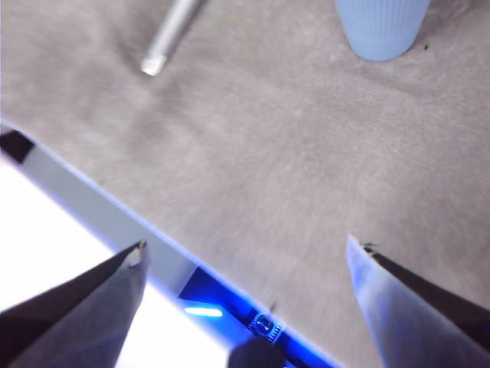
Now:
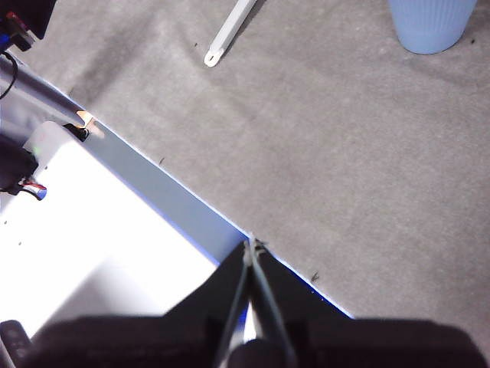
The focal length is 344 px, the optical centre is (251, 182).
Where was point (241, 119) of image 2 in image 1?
[188, 135]
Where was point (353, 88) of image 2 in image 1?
[305, 99]
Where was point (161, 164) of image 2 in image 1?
[101, 185]
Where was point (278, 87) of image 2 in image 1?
[226, 98]
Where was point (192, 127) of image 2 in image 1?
[134, 144]
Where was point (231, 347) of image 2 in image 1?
on the gripper
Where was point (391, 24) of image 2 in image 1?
[341, 28]
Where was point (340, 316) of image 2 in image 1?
on the gripper
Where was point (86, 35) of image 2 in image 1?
[14, 41]
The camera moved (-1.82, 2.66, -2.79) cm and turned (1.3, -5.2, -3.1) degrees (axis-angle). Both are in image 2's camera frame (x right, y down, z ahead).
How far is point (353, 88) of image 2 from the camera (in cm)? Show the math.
Same point in image 1: (305, 99)
Lens distortion: small
Corrected for the turn = (305, 99) rotated by (-1.3, 5.2, 3.1) degrees = (341, 110)
Shift in y = 110 - 88 = 22 px
Pixels from centre = 110 - 182 = -72 px
Depth = (focal length · move down - pixels from centre · move ahead) / shift = (344 · 2.66 - (-72) · (-2.79)) / 22 = (915.04 - 200.88) / 22 = 714.16 / 22 = 32.5 cm
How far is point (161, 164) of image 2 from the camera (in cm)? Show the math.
Same point in image 1: (101, 185)
Lens distortion: small
Corrected for the turn = (101, 185) rotated by (-1.3, 5.2, 3.1) degrees = (137, 186)
Shift in x = 137 - 161 = -24 px
Pixels from centre = 137 - 251 = -114 px
Depth = (focal length · move right - pixels from centre · move ahead) / shift = (344 · (-1.82) - (-114) · (-2.79)) / (-24) = (-626.08 - 318.06) / (-24) = -944.14 / (-24) = 39.3 cm
